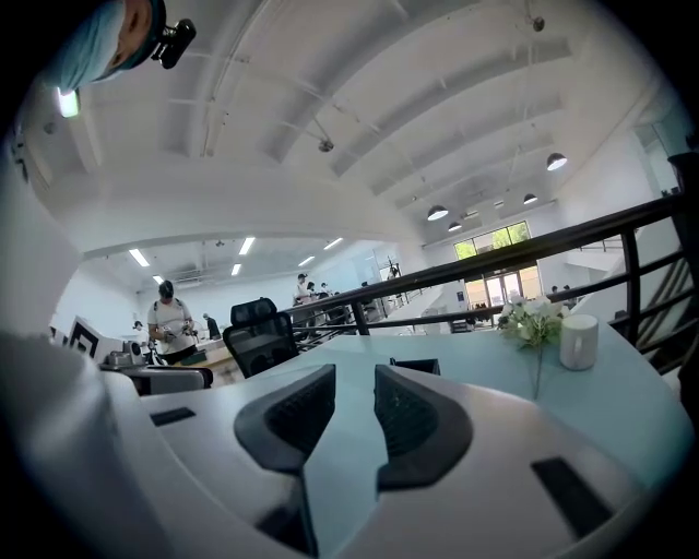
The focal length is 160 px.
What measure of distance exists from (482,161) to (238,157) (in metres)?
6.05

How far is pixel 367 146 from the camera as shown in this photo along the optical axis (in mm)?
2946

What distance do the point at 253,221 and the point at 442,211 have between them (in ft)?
13.37

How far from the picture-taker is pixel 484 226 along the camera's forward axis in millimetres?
5255

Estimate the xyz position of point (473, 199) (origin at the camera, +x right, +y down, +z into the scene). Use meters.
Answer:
(4.441, -3.059, 4.858)

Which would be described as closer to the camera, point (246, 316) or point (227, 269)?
point (246, 316)

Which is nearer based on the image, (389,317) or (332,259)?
(389,317)

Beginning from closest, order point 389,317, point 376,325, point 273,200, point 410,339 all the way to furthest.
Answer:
1. point 410,339
2. point 376,325
3. point 273,200
4. point 389,317

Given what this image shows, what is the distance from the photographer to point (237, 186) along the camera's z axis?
82.96 inches

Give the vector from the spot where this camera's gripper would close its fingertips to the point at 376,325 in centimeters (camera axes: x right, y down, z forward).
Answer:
(15.7, 21.3, 88.5)

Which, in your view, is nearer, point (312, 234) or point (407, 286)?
point (407, 286)

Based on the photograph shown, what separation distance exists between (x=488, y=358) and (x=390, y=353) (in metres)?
0.35

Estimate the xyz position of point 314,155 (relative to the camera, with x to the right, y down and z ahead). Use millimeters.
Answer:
(-780, -2624, 2866)

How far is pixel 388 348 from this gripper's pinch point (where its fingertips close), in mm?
618

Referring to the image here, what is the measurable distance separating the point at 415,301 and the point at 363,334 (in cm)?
462.1

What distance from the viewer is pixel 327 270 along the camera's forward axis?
6215 millimetres

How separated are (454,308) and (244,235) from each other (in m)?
7.60

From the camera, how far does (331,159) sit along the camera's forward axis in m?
3.20

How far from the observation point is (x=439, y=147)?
321.0 cm

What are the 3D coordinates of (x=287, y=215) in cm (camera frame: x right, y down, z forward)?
(-112.6, -118.2, 267.8)

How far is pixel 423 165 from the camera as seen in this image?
3649 millimetres

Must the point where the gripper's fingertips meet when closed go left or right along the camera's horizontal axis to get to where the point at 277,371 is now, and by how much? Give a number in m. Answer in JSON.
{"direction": "left", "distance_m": 0.346}

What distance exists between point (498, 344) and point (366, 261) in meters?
5.64

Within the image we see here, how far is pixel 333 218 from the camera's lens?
345.7 centimetres

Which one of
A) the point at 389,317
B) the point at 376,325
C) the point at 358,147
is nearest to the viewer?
the point at 376,325

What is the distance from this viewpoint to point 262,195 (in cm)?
239.4

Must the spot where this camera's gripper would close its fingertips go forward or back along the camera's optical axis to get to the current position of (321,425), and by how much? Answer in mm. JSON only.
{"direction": "back", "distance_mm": 25}
